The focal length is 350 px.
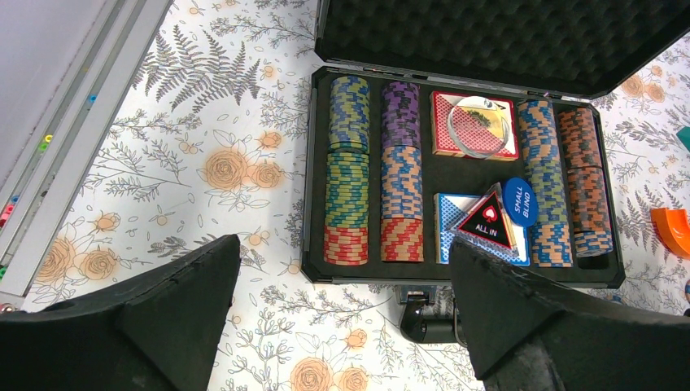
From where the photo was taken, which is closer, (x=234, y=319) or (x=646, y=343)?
(x=646, y=343)

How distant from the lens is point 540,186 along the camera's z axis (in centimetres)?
34.7

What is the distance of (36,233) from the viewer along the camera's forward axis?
321 millimetres

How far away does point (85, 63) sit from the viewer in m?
0.377

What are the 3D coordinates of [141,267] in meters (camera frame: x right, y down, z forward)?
(-0.189, 0.063, 0.320)

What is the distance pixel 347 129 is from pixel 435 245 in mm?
133

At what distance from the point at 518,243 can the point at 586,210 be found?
92mm

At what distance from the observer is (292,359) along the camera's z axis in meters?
0.328

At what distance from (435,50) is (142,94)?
30.2 centimetres

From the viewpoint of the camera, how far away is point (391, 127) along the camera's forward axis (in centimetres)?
32.9

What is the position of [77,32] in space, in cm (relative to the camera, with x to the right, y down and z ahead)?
(-29.7, -18.5, 38.2)

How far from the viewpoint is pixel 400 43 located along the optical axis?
0.343 metres

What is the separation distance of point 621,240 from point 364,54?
1.267 feet

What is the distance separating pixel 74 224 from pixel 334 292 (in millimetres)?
249

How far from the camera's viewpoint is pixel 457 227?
1.038 ft

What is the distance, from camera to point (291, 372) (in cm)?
32.5

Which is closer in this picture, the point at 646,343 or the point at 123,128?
the point at 646,343

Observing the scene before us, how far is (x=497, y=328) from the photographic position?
0.099 metres

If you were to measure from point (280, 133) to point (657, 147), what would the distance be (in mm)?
509

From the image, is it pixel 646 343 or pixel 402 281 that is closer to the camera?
pixel 646 343

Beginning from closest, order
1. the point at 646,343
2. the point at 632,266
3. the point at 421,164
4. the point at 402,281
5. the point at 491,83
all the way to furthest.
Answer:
1. the point at 646,343
2. the point at 402,281
3. the point at 421,164
4. the point at 491,83
5. the point at 632,266

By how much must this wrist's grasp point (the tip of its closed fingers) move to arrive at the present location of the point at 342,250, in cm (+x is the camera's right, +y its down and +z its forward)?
(-0.2, 2.4, 14.5)

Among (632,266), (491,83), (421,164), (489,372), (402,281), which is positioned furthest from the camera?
(632,266)

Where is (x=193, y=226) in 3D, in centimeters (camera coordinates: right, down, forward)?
(-14.8, 2.7, 33.7)

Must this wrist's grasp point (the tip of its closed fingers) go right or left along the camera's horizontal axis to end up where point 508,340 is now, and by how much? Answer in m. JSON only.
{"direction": "right", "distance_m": 0.045}

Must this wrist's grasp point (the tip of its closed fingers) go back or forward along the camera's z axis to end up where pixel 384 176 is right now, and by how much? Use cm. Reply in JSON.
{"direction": "forward", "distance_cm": 17.4}

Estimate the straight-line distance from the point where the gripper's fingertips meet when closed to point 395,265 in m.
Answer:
0.172
